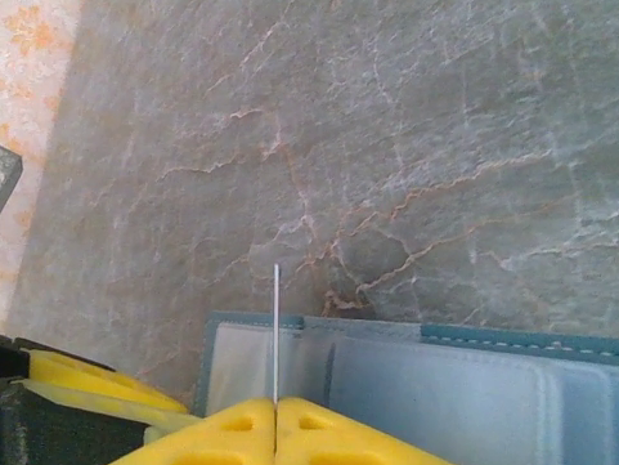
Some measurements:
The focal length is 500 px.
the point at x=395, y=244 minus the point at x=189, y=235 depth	-3.4 inches
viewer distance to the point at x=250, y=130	7.8 inches
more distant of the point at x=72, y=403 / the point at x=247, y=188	The point at x=247, y=188
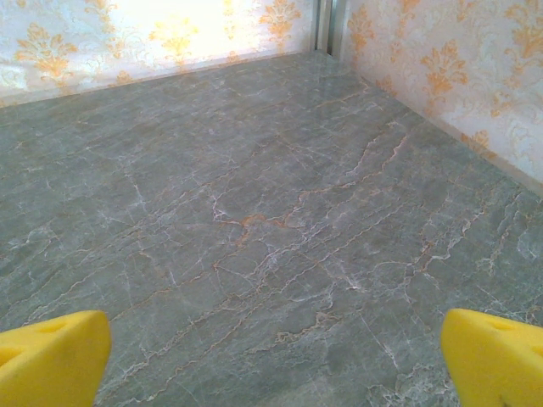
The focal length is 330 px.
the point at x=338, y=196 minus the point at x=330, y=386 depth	3.6 inches
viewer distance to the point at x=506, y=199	9.5 inches
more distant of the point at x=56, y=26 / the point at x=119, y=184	The point at x=56, y=26
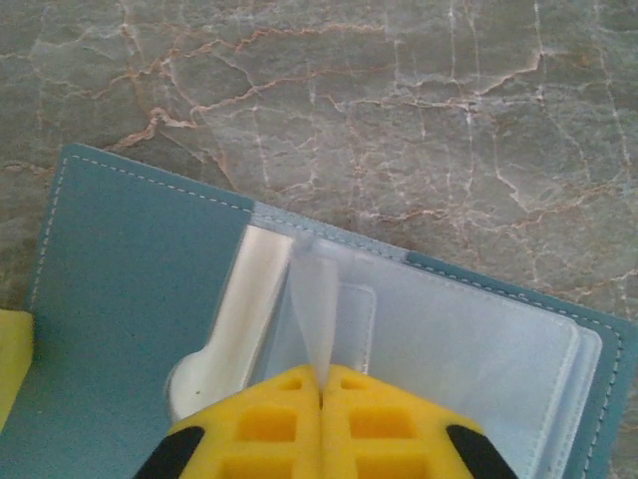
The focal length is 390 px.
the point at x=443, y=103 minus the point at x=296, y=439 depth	1.7 inches
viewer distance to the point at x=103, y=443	4.2 inches
